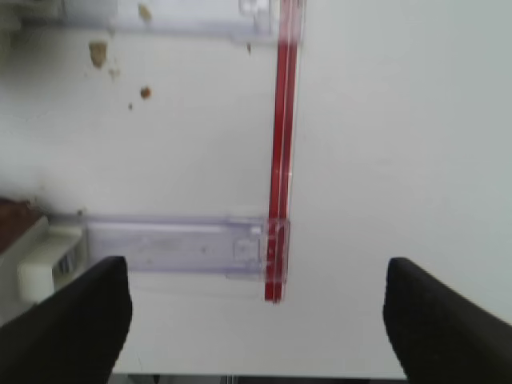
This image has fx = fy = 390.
In gripper coordinates, the offset from the fingertips to the red strip at (x=280, y=160) is 0.01 metres right, 0.00 metres up and 0.11 metres forward.
